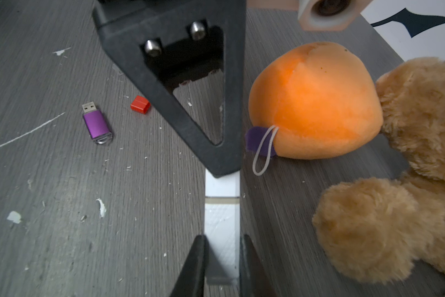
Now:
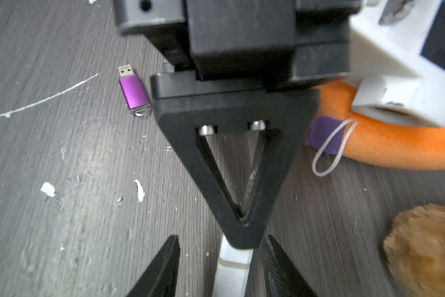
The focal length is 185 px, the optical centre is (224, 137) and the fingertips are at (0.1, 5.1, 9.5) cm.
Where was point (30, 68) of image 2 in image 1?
[0, 114]
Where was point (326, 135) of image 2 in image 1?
[259, 141]
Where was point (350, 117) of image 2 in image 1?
[273, 123]
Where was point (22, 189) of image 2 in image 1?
out of view
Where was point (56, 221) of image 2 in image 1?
[22, 244]
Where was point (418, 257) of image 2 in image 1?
[326, 222]
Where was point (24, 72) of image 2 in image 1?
out of view
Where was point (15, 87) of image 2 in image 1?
out of view
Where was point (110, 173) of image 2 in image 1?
[74, 195]
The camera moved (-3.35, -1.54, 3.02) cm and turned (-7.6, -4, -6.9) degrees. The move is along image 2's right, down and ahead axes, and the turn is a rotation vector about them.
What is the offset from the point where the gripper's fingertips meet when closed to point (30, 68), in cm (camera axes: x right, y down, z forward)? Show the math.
Match in image 1: (0, 114)
Lens distortion: small
With the camera's turn undone = (0, 114) rotated by (7.6, 4, 6.9) degrees = (28, 66)
Parallax in x = 28 - 30 = -2 px, too small to triangulate
Depth by eye ≈ 16.3 cm
Right of the camera ≈ -17.1 cm
Down from the camera ≈ -5.7 cm
From the fingertips = (right, down, depth) - fingertips = (-17.1, -5.7, 16.3) - (0.1, 5.1, 9.5) = (-17.2, -10.8, 6.8) cm
Would closing now pinch that exact spot? no
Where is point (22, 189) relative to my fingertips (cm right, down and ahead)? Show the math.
Match in image 1: out of view, so can't triangulate
Depth by eye ≈ 12.8 cm
Right of the camera ≈ -14.0 cm
Down from the camera ≈ 3.4 cm
From the fingertips = (right, down, depth) - fingertips = (-14.0, 3.4, 12.8) - (0.1, 5.1, 9.5) = (-14.1, -1.7, 3.3) cm
Would closing now pinch that exact spot? no
